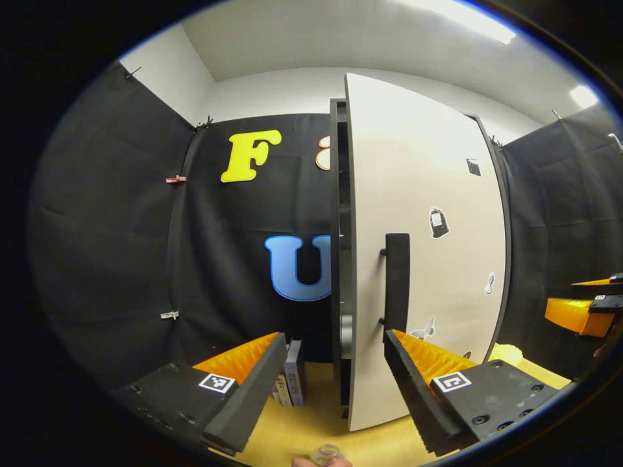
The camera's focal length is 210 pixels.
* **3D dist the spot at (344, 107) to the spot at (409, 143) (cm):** 24.1
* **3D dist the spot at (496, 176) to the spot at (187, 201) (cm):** 116.7
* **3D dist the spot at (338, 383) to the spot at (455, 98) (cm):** 177.9
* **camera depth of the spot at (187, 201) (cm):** 88.7
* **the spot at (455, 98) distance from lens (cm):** 85.5
